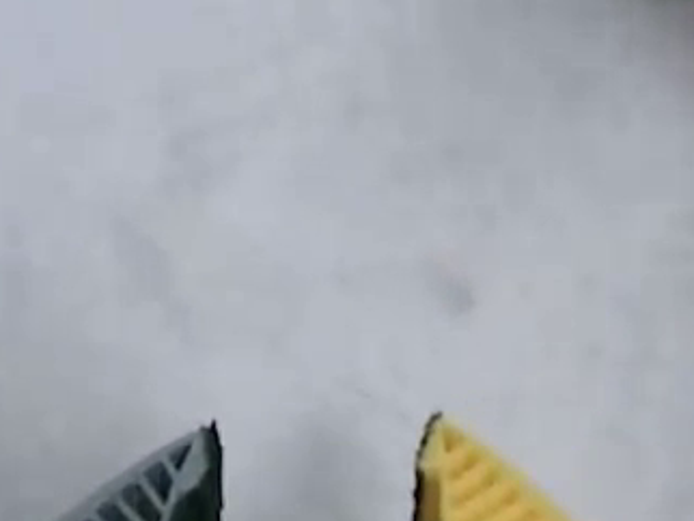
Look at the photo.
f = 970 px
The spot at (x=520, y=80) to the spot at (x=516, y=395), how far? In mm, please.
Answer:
roughly 61 mm
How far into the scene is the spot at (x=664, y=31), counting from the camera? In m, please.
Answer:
roughly 0.186 m
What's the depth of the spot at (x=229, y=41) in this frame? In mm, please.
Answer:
roughly 218 mm
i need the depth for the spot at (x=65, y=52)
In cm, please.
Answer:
roughly 23.2 cm
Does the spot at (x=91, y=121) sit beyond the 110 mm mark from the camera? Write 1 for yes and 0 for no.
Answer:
1
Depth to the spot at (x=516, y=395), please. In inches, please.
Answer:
roughly 7.0 in
